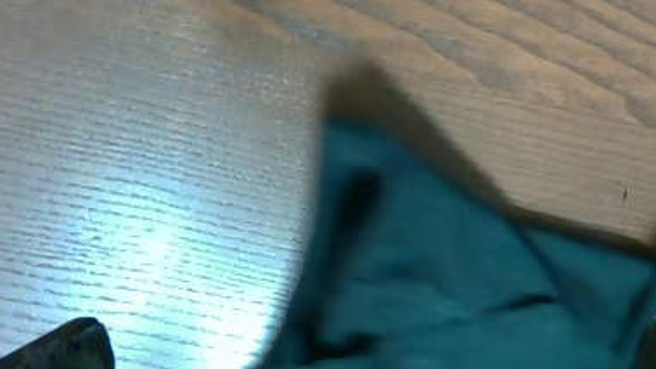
> Which has more distance from the camera: point x=476, y=333 or point x=87, y=340?
point x=476, y=333
> Which has more distance from the camera: point x=25, y=118 or point x=437, y=349?
point x=437, y=349
> How far is it from point x=59, y=231 over to point x=208, y=272 in millimeters? Leave out the unit.
63
